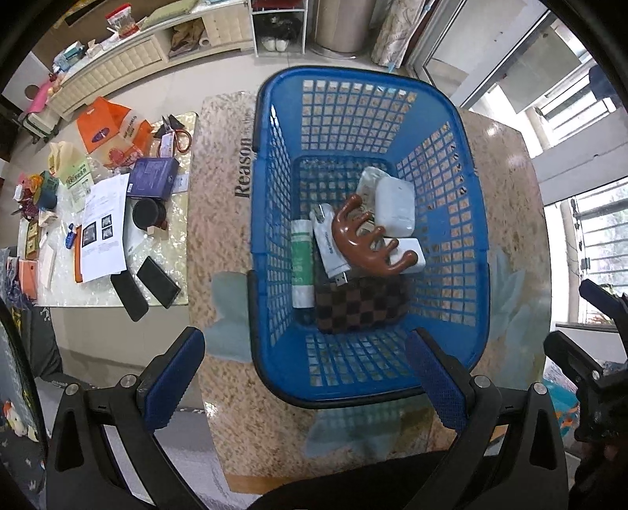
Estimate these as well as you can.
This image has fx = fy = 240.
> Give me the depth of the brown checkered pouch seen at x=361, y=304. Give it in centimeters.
24.5
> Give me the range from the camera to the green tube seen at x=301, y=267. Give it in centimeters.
24.8
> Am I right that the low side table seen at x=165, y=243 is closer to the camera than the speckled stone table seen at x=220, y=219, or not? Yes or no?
No
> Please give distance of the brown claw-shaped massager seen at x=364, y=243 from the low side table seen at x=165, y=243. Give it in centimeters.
52.1
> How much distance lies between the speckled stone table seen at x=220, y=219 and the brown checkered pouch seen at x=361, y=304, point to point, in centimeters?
18.9
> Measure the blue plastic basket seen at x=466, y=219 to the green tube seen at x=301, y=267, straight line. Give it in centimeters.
16.6
